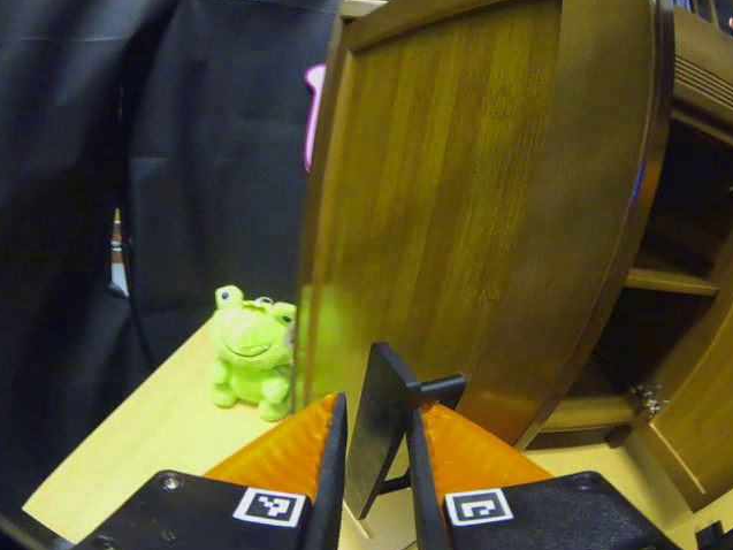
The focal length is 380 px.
What's the depth of the light wooden floor near (161, 433) in this frame? (Unit: cm) Roughly is fine. Number only.
Answer: 46
How far does the light wooden floor near (161, 433) sit from the green frog plush near (253, 352)? (Unit: cm) Roughly is fine. Number only.
Answer: 22
Which is nearer to the camera, would you say: the green frog plush near (253, 352) or the spot at pixel (213, 124)?
Answer: green frog plush near (253, 352)
Please identify which of the spot at pixel (264, 205) and the spot at pixel (470, 68) is nearest the camera.
Answer: spot at pixel (470, 68)
Camera distance of the spot at pixel (154, 218)? (Unit: cm) Roughly is fine. Number only.
Answer: 63
Is the spot at pixel (247, 167) more in the foreground than the spot at pixel (513, 218)? Return a boolean.
Answer: False
Estimate the real-world distance between the spot at pixel (154, 218) and the spot at pixel (264, 205). (Unit: cm) Roughly is fine. Number only.
Answer: 23
